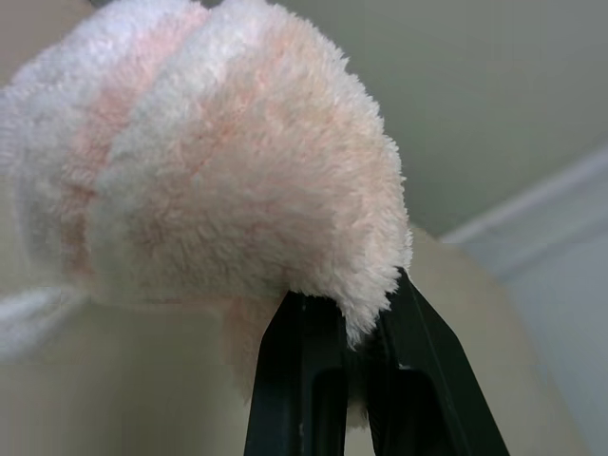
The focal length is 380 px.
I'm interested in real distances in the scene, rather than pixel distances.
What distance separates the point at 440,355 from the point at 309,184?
0.04 m

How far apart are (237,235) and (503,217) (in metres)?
0.95

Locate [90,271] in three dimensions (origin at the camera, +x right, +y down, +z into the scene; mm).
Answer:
(-48, 9, 84)

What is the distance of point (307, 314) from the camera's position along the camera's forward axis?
2.59 inches

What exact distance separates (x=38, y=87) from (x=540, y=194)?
0.97m

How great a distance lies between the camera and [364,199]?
6.8 cm

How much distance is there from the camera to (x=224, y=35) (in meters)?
0.07

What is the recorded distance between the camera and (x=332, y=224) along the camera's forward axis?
0.07m

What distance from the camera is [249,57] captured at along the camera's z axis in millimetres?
69

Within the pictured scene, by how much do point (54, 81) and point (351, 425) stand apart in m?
0.10

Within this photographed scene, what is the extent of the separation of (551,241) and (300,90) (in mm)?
991

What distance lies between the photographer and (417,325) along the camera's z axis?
0.07 m

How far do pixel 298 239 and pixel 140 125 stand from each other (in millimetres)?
35

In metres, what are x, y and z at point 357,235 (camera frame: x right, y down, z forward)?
(0.010, 0.001, 0.067)

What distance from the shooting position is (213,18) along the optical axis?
3.01 inches

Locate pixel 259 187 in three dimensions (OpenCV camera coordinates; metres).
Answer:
(-0.007, -0.007, 0.063)

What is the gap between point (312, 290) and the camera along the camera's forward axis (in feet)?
0.22

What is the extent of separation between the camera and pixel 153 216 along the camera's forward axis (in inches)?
2.63
